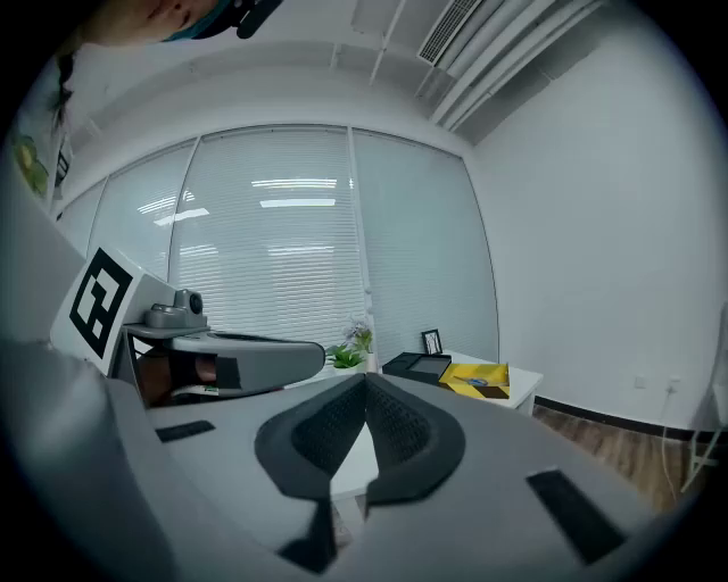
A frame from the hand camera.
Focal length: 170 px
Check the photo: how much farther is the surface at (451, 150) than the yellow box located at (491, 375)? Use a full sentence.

The additional distance from the camera to the surface at (451, 150), beyond the yellow box located at (491, 375), is 0.664 m.

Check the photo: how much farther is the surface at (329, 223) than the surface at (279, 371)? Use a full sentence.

The additional distance from the camera to the surface at (329, 223), beyond the surface at (279, 371), is 0.802 m.

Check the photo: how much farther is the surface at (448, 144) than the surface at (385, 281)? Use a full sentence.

The additional distance from the camera to the surface at (448, 144), beyond the surface at (385, 281), is 0.280 m.

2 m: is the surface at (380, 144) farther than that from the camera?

no

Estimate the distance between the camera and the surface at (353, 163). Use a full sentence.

Measured from the camera, the surface at (353, 163) is 0.971 m away.

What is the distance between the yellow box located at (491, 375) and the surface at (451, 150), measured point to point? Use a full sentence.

A string stretched from the yellow box located at (491, 375) to the surface at (451, 150) would measure 1.813 m.

